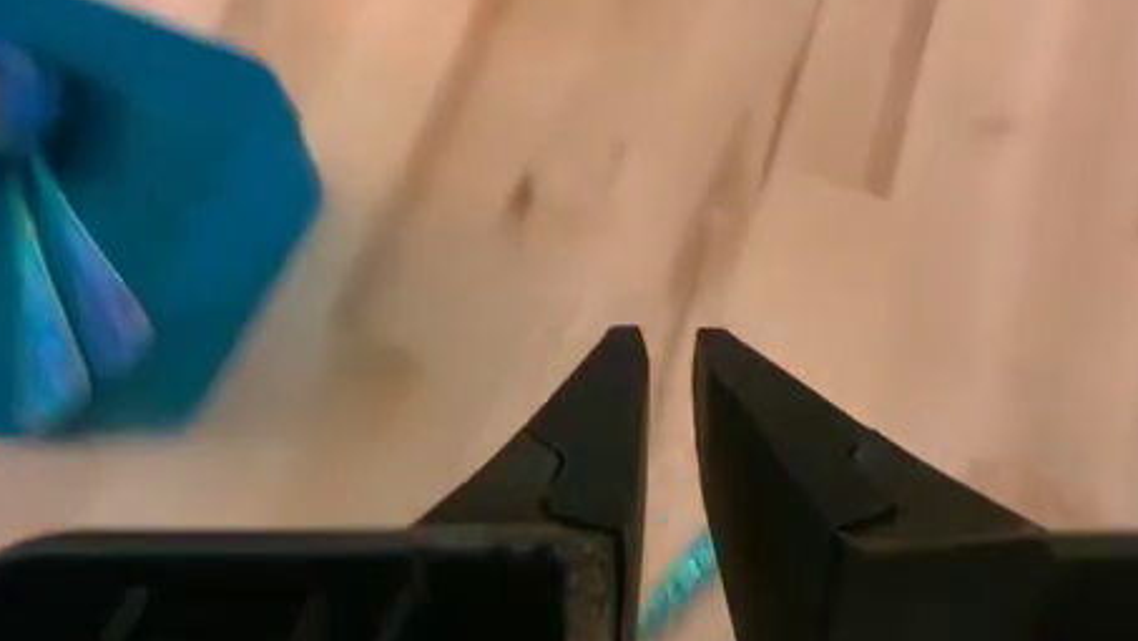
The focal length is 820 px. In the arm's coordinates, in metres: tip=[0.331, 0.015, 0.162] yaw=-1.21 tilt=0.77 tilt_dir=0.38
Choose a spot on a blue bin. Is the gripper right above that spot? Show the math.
Blue bin: at (177, 157)
Going straight down, the gripper lands at: (639, 492)
Error right in the picture ~ -0.174 m
Error up in the picture ~ 0.120 m
Picture right, in the arm's axes = (cos(yaw), sin(yaw)) = (cos(-1.21), sin(-1.21)) = (0.353, -0.936)
Picture up, in the arm's axes = (-sin(yaw), cos(yaw)) = (0.936, 0.353)
Move = error right * picture right + error up * picture up = -0.174 * (0.353, -0.936) + 0.120 * (0.936, 0.353) = (0.051, 0.205) m
Goal = tip + move = (0.331, 0.015) + (0.051, 0.205) = (0.382, 0.220) m
Length of the move = sqrt(0.051**2 + 0.205**2) = 0.211 m
Lined up (within 0.02 m)? 0.211 >= 0.02, so no
